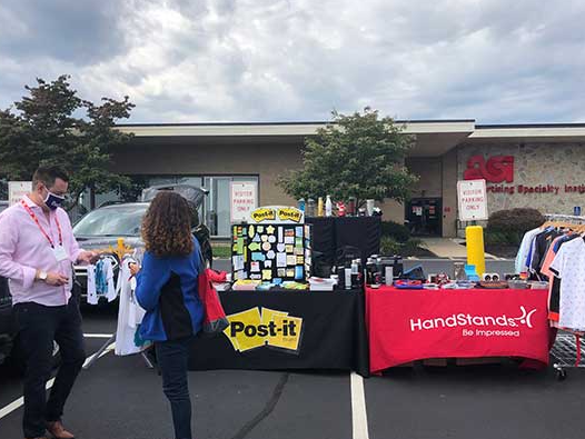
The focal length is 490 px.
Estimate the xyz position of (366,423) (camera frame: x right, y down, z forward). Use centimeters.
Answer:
(57, 159, 374)

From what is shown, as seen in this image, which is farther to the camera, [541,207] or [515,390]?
[541,207]

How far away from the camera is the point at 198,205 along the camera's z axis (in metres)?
14.7

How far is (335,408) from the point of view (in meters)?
4.06

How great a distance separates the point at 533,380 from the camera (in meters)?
4.64

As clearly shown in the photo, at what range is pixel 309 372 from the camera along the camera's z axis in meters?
4.90

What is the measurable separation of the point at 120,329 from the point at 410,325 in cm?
280

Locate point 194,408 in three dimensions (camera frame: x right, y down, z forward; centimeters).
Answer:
(-83, 159, 410)

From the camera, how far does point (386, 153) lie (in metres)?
17.3

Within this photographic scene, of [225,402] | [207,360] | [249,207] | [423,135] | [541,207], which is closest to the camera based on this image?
[225,402]

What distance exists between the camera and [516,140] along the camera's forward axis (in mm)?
22601

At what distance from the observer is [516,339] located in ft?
15.2

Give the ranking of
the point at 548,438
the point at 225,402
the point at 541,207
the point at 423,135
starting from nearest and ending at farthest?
the point at 548,438, the point at 225,402, the point at 423,135, the point at 541,207

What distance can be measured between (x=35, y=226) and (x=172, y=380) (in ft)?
4.55

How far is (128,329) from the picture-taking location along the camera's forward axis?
4734 mm

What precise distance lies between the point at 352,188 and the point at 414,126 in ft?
15.2

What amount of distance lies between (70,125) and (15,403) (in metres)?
16.5

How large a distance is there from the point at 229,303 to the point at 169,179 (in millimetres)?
18422

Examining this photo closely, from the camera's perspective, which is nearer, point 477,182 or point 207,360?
point 207,360

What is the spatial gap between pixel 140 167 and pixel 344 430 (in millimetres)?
20603

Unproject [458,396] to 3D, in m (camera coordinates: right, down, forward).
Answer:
(1.49, 1.58, 4.29)

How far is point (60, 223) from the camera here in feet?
11.6

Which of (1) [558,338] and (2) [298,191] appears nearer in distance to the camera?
(1) [558,338]
